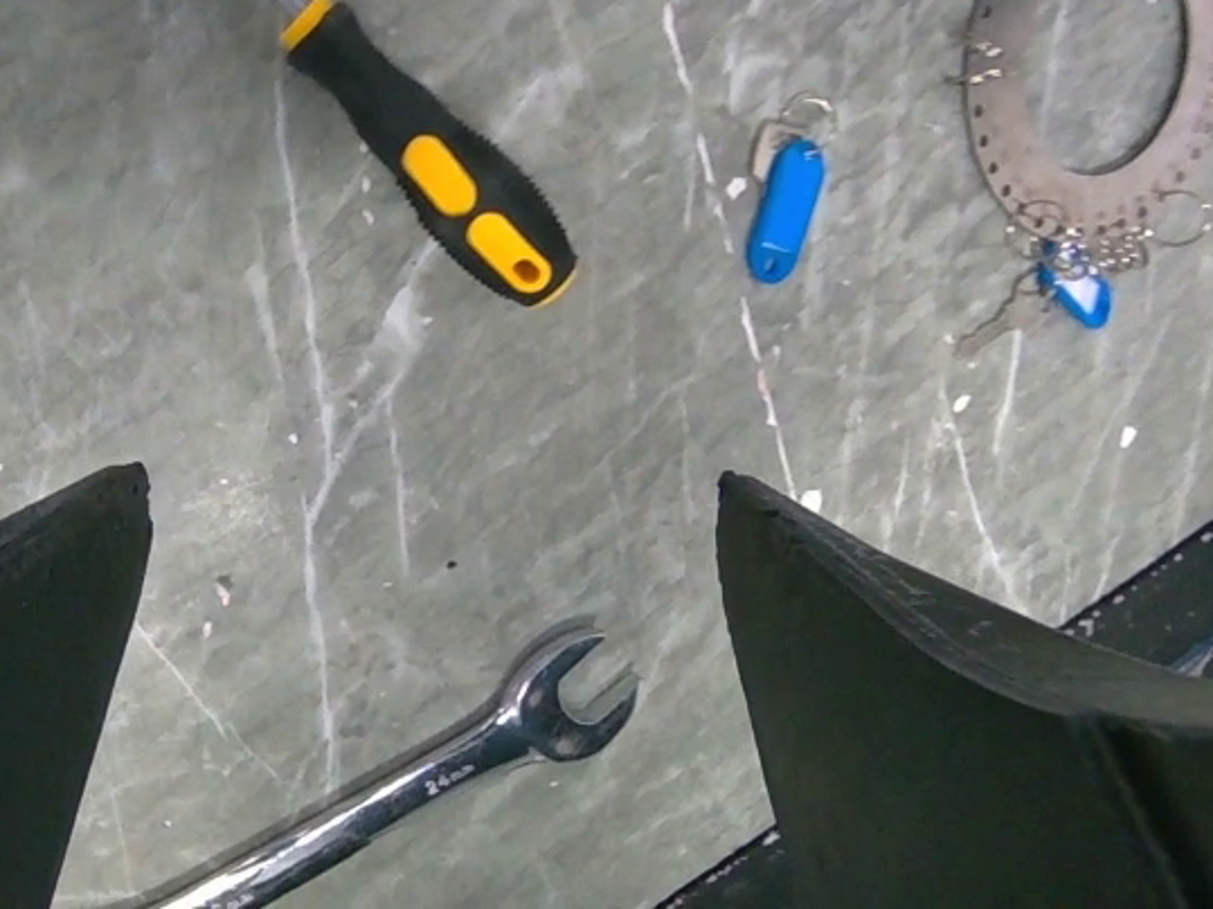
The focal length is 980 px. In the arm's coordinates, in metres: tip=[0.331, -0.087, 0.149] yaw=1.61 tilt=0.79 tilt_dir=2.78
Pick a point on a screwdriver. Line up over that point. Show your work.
Screwdriver: at (482, 210)
Going straight down, the gripper lands at: (270, 354)
Error right in the picture ≈ 0.053 m
Error up in the picture ≈ 0.041 m
Picture right, in the arm's axes = (cos(yaw), sin(yaw)) = (cos(1.61), sin(1.61)) = (-0.039, 0.999)
Picture up, in the arm's axes = (-sin(yaw), cos(yaw)) = (-0.999, -0.039)
Move = error right × picture right + error up × picture up = 0.053 × (-0.039, 0.999) + 0.041 × (-0.999, -0.039) = (-0.043, 0.051) m
Target = tip + move = (0.331, -0.087) + (-0.043, 0.051) = (0.288, -0.036) m
Distance to move = √((-0.043)² + 0.051²) = 0.067 m
Lined up before the move (within 0.02 m)? 0.067 ≥ 0.02, so no
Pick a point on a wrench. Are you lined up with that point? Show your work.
Wrench: at (523, 730)
Going straight down, the gripper lands at: (270, 354)
Error right in the picture ≈ 0.082 m
Error up in the picture ≈ -0.132 m
Picture right, in the arm's axes = (cos(yaw), sin(yaw)) = (cos(1.61), sin(1.61)) = (-0.039, 0.999)
Picture up, in the arm's axes = (-sin(yaw), cos(yaw)) = (-0.999, -0.039)
Move = error right × picture right + error up × picture up = 0.082 × (-0.039, 0.999) + (-0.132) × (-0.999, -0.039) = (0.129, 0.087) m
Target = tip + move = (0.331, -0.087) + (0.129, 0.087) = (0.460, 0.000) m
Distance to move = √(0.129² + 0.087²) = 0.156 m
Lined up (within 0.02 m)? 0.156 ≥ 0.02, so no
